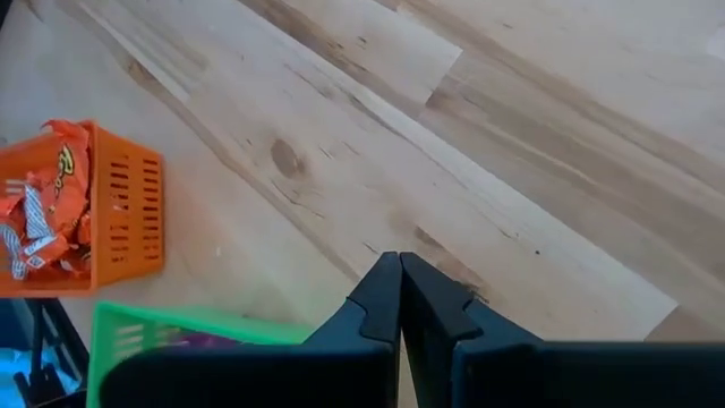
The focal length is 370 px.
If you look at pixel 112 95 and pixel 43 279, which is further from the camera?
pixel 112 95

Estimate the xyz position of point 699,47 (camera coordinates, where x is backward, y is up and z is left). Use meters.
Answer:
(-0.150, 0.065, -0.136)

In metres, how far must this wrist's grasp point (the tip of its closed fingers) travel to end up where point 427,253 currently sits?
0.088

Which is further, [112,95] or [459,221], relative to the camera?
[112,95]

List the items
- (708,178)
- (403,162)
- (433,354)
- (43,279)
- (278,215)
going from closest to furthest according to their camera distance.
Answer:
(433,354)
(708,178)
(403,162)
(278,215)
(43,279)

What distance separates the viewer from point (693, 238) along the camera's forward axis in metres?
0.148

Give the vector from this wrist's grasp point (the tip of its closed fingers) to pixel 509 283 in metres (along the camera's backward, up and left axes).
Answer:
(-0.067, -0.019, -0.056)

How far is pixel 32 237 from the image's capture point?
26.1cm

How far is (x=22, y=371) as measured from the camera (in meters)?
0.294

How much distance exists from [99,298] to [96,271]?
0.118 m

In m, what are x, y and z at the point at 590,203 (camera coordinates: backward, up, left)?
(-0.164, 0.001, -0.099)

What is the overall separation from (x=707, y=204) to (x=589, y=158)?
46mm

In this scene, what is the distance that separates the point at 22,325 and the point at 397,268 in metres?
0.416

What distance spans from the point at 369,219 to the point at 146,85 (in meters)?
0.235

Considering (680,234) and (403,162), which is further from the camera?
(403,162)

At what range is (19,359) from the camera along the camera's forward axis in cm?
30.2

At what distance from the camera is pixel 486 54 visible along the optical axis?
0.187 m

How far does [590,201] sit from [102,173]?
0.923 ft

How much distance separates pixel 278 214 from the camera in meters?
0.238

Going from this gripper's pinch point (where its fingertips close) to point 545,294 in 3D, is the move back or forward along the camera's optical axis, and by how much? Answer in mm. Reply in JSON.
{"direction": "forward", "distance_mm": 60}

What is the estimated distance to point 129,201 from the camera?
0.253m

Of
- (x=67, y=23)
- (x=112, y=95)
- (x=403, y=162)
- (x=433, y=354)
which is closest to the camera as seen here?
(x=433, y=354)

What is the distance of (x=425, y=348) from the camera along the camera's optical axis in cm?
7.6

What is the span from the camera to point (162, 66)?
0.297 metres

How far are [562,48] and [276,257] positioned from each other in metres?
0.196

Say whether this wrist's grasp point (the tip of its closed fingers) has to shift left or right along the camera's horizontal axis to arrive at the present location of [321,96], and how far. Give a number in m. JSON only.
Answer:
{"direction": "left", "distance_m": 0.041}

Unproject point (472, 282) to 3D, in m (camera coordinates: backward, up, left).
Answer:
(-0.183, -0.038, -0.051)
